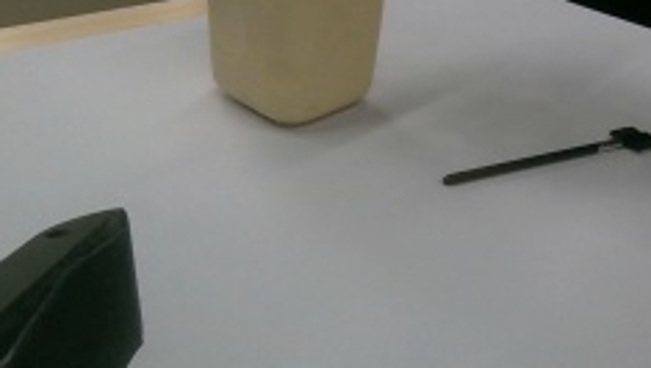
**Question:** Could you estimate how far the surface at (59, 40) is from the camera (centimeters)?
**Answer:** 48.9cm

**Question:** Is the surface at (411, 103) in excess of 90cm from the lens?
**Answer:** no

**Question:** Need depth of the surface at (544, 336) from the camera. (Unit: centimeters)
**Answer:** 23.6cm

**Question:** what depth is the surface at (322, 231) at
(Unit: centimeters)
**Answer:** 28.3cm

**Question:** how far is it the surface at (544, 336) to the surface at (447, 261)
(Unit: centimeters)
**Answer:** 5.4cm

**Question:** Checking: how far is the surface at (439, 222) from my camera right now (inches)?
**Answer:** 11.6in

